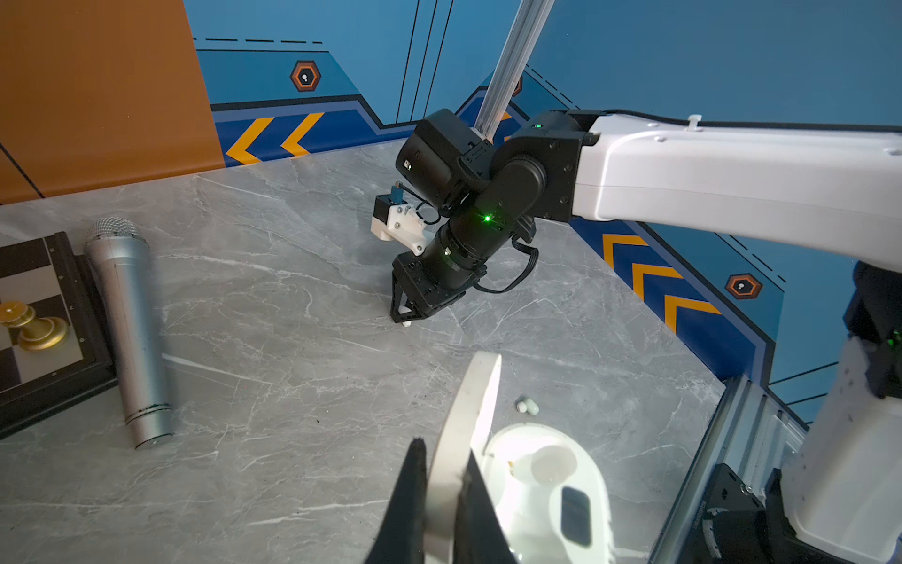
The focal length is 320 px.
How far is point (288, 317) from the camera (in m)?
0.384
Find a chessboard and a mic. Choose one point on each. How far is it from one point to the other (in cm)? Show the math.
Chessboard: pixel (67, 288), depth ≈ 29.6 cm
Mic: pixel (117, 251), depth ≈ 32.5 cm
Gap in the image plane ≈ 3.9 cm
Depth gap = 32.5 - 29.6 = 2.9 cm
Distance = sqrt(gap in the image plane^2 + depth gap^2) = sqrt(3.9^2 + 2.9^2) = 4.9 cm
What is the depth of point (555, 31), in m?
0.637
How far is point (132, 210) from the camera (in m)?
0.399
